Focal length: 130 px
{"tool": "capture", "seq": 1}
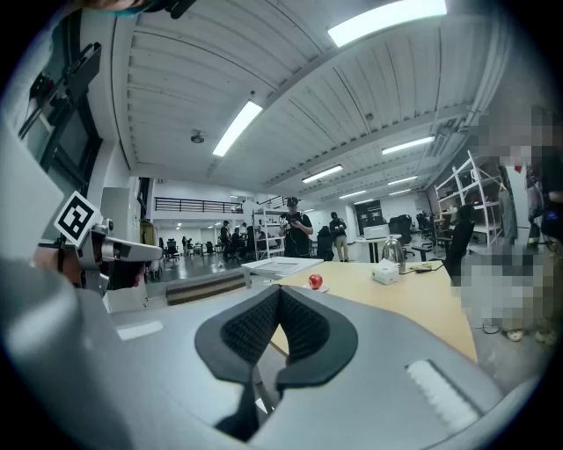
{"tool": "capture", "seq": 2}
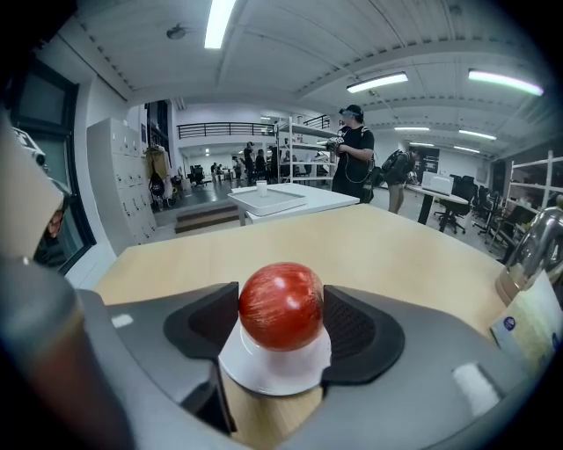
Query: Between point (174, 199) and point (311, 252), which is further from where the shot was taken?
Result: Probably point (174, 199).
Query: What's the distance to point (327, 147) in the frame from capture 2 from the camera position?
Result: Depth: 140 centimetres.
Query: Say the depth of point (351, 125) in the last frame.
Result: 123 centimetres.
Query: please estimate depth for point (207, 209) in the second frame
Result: Point (207, 209) in the second frame sits about 257 centimetres away.
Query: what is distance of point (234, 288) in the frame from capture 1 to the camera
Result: 256 centimetres.
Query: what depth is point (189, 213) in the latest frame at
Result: The camera is 239 centimetres from point (189, 213) in the latest frame.
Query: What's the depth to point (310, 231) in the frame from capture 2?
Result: Maybe 37 centimetres.
